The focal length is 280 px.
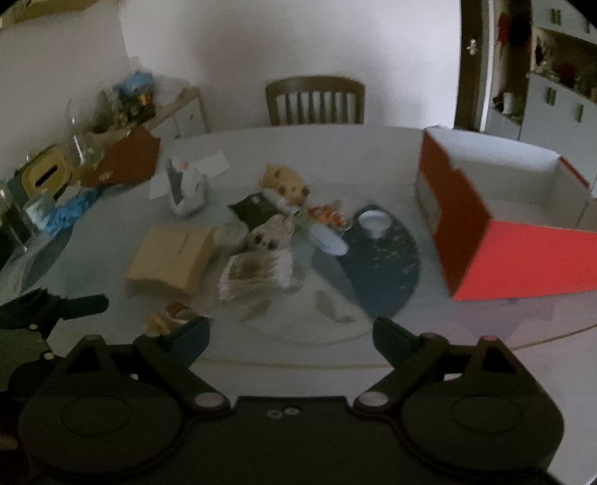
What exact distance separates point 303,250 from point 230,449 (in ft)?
0.995

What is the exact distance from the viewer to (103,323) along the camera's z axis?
0.939ft

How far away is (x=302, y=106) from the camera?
1201mm

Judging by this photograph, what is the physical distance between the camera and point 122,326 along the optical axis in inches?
11.08

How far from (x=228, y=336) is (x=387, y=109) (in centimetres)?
131.5

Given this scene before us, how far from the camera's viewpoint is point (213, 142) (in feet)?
2.102

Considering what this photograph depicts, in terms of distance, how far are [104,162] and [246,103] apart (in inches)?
33.88

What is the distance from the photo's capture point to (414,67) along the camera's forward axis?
39.04 inches

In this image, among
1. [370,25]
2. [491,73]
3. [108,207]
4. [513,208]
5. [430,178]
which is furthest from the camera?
[491,73]

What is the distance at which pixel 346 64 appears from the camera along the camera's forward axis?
3.399 feet

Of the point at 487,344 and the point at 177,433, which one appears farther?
the point at 487,344

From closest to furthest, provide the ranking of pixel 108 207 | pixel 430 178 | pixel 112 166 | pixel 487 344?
pixel 487 344
pixel 430 178
pixel 108 207
pixel 112 166

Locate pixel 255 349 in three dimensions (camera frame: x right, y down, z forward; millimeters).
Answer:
(-36, 91, 253)

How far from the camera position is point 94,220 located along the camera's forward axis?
464mm

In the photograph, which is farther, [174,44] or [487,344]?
[174,44]

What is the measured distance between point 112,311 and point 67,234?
0.311 metres

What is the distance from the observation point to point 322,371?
0.232 m

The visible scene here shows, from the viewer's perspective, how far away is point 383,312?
26.7 cm

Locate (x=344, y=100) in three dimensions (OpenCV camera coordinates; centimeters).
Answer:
(23.5, -69.8, 111.1)

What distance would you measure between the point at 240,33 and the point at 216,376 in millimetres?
1332

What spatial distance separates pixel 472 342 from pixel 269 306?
0.710ft

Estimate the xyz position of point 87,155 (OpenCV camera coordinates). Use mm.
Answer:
(-574, -278, 582)

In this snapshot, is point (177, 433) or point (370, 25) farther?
point (370, 25)
